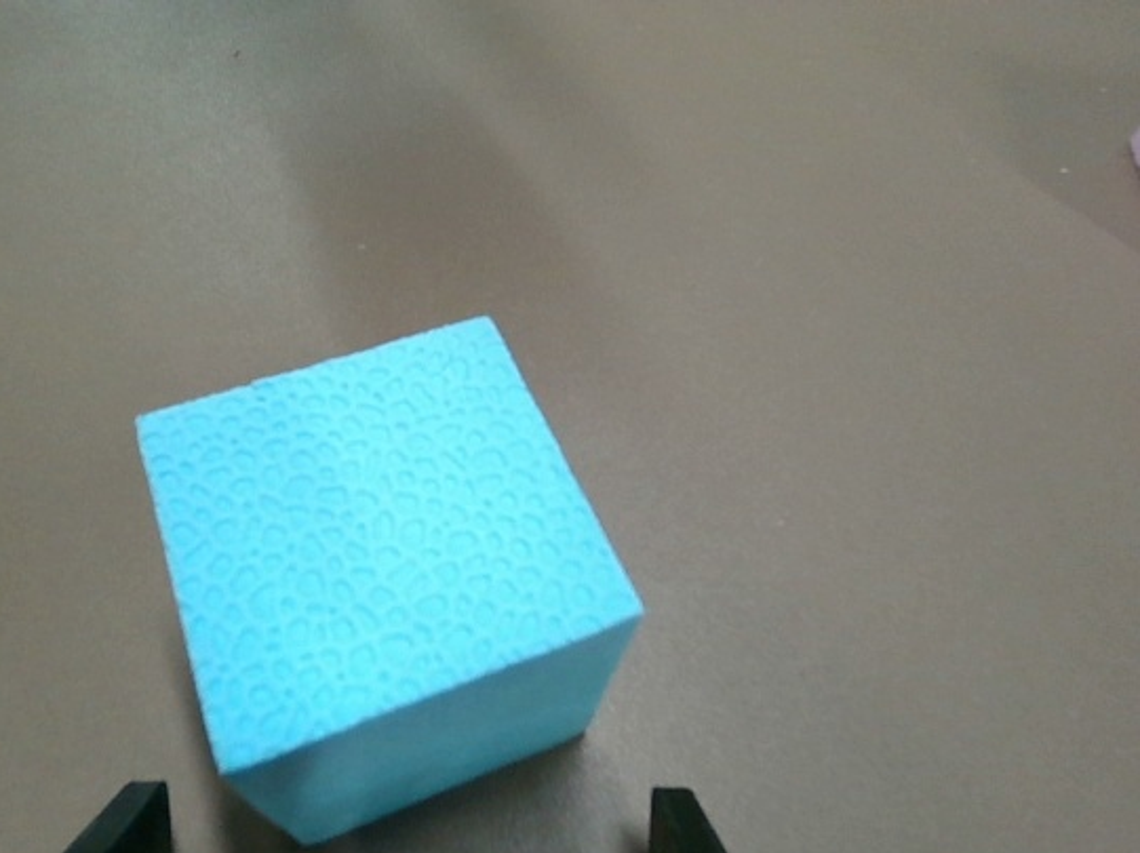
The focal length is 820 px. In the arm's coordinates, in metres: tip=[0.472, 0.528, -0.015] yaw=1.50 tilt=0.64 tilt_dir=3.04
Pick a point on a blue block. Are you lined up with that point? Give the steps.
Blue block: pixel (411, 611)
Spot straight below the gripper: (417, 805)
Error right in the picture ~ 0.001 m
Error up in the picture ~ 0.013 m
Picture right, in the arm's axes = (cos(yaw), sin(yaw)) = (cos(1.50), sin(1.50)) = (0.071, 0.997)
Picture up, in the arm's axes = (-sin(yaw), cos(yaw)) = (-0.997, 0.071)
Move = error right * picture right + error up * picture up = 0.001 * (0.071, 0.997) + 0.013 * (-0.997, 0.071) = (-0.013, 0.002) m
Target = tip + move = (0.472, 0.528) + (-0.013, 0.002) = (0.459, 0.530) m
Length of the move = sqrt((-0.013)**2 + 0.002**2) = 0.013 m
Lined up (within 0.02 m)? 0.013 < 0.02, so yes
